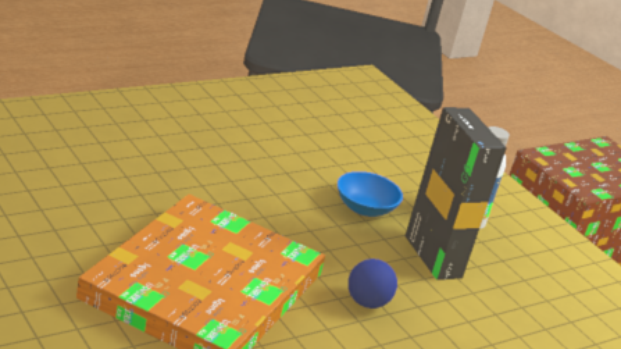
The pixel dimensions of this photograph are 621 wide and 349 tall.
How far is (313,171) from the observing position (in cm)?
152.1

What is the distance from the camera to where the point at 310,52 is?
2.463 m

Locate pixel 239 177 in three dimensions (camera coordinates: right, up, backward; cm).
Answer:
(-9.3, -0.4, -146.9)

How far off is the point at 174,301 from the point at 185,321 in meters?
0.035

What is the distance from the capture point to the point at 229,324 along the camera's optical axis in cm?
115.5

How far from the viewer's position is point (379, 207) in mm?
1417

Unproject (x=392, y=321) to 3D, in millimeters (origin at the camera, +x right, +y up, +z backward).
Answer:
(93, -168, -1265)

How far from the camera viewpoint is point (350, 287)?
1260 mm

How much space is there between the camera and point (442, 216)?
4.388 feet

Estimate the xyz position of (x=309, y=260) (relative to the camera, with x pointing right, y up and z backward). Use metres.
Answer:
(-0.002, -0.100, -1.284)

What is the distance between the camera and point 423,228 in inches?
54.39

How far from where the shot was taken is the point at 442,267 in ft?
4.413

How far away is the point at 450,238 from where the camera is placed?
1.323 meters
